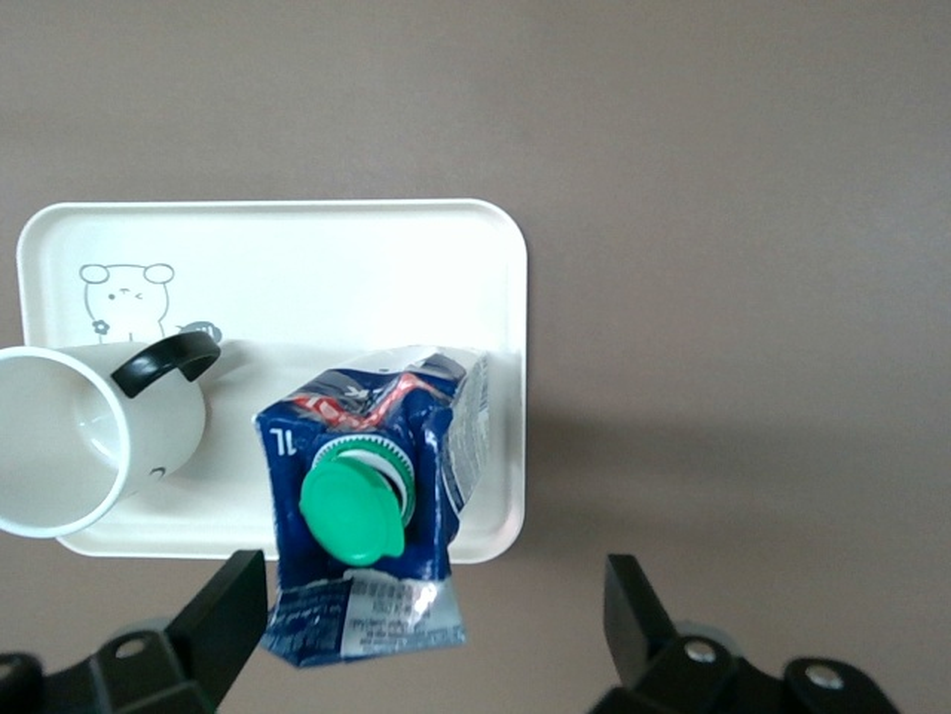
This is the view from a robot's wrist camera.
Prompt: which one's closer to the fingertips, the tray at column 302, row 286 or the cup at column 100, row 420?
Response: The tray

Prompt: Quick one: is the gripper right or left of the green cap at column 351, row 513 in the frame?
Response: Right

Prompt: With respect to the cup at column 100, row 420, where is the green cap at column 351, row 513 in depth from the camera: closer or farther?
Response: Closer

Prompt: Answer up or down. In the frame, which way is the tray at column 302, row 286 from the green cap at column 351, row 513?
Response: Up

